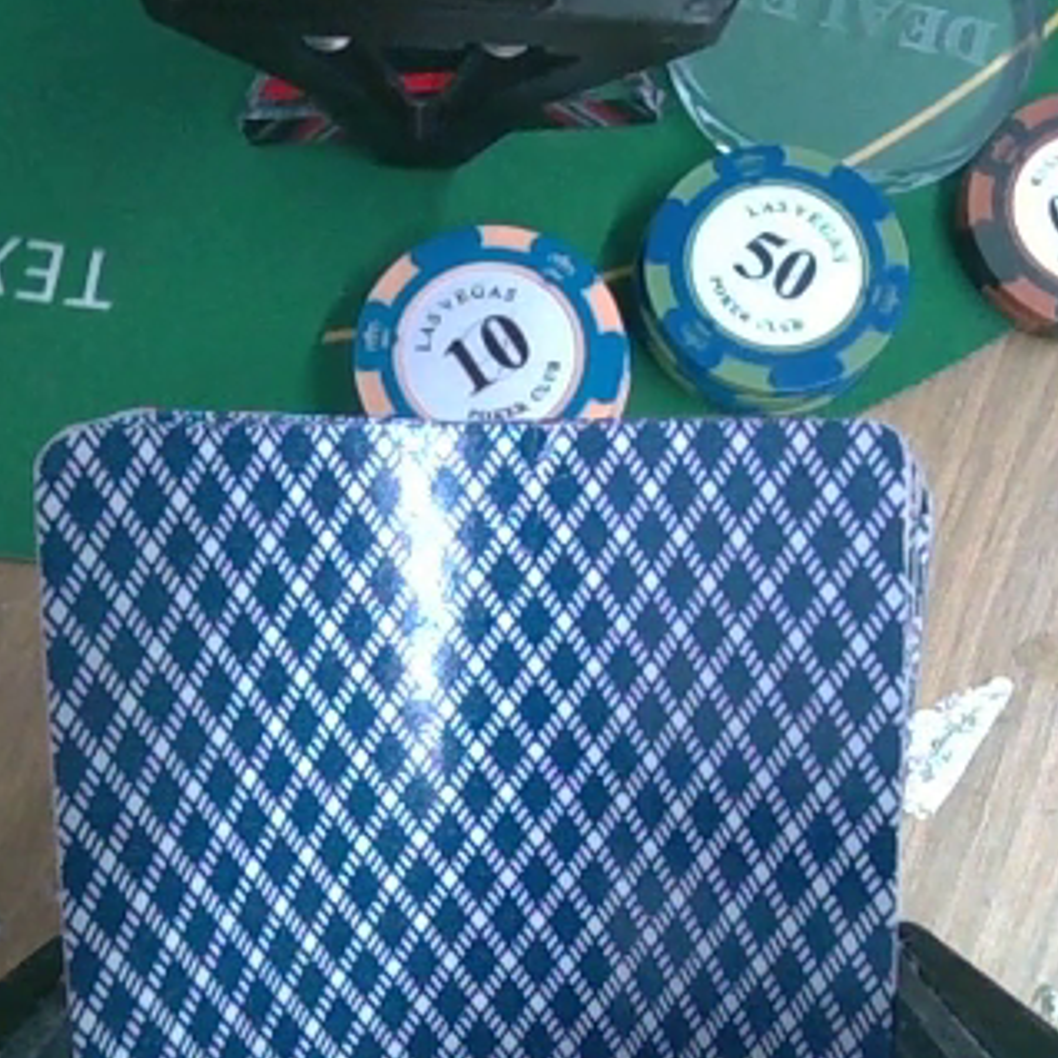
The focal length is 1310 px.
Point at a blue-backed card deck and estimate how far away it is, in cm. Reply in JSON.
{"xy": [479, 744], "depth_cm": 7.8}
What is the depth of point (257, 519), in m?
0.075
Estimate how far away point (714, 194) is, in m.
0.197
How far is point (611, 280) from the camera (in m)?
0.209
